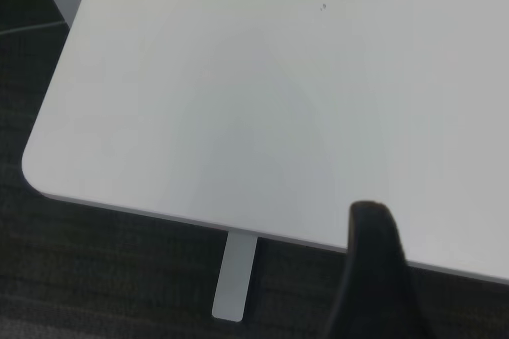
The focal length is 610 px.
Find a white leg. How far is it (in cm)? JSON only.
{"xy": [229, 303], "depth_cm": 136.2}
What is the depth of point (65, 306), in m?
1.373
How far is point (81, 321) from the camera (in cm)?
135.9
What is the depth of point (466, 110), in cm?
51.2
